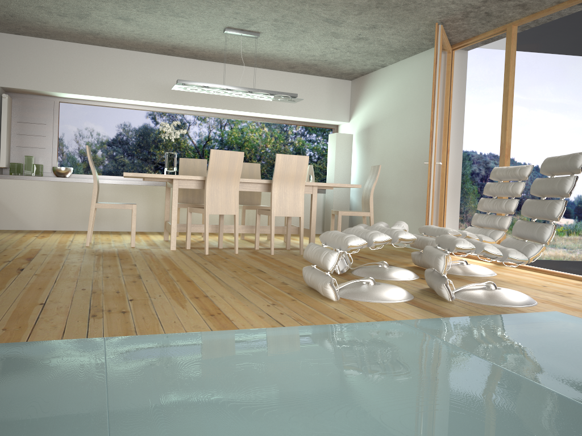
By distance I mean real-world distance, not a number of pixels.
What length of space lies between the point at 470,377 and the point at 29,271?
304 centimetres

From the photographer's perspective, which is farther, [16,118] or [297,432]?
[16,118]

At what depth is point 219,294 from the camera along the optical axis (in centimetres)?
306

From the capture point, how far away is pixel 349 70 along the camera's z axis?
24.1 ft

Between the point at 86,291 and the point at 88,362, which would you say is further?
the point at 86,291

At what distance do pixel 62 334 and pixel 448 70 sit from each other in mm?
5097

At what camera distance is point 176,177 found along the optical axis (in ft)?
16.2

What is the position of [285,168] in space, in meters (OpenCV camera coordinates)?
(-0.06, -0.34, 5.07)

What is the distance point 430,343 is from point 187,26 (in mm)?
4686

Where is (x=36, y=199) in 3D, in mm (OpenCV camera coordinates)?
(-3263, -43, 6448)

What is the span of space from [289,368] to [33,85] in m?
5.98

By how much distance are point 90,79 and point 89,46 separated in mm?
435

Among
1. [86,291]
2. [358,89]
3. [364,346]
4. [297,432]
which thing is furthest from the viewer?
[358,89]

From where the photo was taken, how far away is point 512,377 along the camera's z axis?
1846 mm

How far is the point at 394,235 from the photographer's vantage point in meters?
3.10

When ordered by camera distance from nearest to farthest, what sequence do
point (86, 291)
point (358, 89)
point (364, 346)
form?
point (364, 346) < point (86, 291) < point (358, 89)

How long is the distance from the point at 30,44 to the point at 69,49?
0.45 metres

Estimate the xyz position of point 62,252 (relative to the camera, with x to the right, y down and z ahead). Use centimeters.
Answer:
(-205, 45, 453)

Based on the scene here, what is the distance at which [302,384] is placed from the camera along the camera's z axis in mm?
1689

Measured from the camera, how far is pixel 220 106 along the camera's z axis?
23.8 feet

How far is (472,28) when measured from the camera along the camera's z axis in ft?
17.4

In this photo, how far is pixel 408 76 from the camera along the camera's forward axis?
21.3 ft

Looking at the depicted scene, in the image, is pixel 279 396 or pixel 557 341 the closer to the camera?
pixel 279 396
